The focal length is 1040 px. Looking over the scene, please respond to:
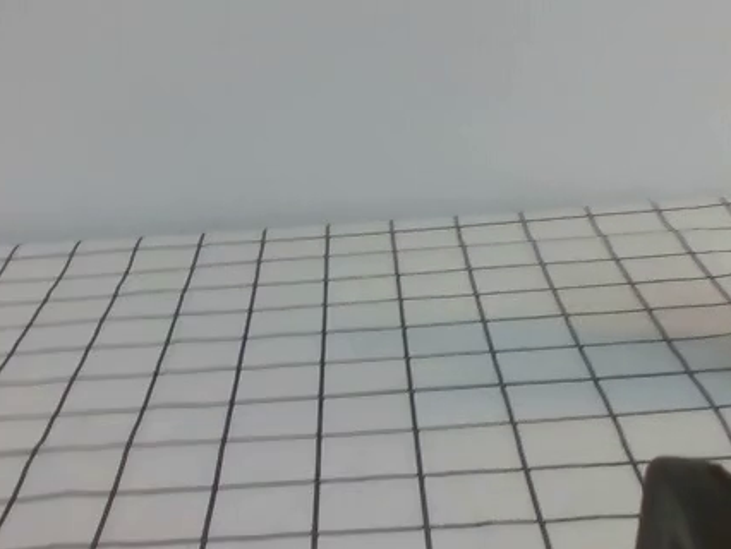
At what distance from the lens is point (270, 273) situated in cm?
72.6

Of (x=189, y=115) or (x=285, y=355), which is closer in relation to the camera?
(x=285, y=355)

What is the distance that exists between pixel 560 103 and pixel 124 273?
0.341 m

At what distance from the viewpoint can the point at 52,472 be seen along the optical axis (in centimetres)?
51.3

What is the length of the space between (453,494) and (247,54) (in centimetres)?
41.2

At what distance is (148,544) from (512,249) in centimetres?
36.4

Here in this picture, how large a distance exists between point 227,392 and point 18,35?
13.82 inches

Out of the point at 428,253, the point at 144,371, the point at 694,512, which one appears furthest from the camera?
the point at 428,253

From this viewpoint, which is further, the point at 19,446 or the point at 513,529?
the point at 19,446

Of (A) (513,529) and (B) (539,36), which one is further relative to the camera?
(B) (539,36)

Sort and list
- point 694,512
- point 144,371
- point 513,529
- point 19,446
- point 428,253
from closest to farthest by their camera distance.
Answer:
point 694,512 → point 513,529 → point 19,446 → point 144,371 → point 428,253

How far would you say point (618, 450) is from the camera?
0.489 meters

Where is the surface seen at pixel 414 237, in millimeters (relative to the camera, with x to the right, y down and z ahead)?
(36, -27, 763)

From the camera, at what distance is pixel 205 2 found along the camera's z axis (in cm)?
74.7

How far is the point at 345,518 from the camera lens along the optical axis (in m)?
0.457

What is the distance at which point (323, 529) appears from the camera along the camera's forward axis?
452 mm

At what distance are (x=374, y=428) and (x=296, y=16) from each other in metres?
0.349

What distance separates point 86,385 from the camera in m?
0.597

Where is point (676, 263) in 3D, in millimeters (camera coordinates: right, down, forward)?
(200, -7, 680)

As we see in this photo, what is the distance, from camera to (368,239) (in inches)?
30.37

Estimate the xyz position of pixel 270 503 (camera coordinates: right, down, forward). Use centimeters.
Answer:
(-4.4, 10.6, 47.3)

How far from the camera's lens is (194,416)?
0.552 metres

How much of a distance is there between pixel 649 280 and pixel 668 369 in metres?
0.117
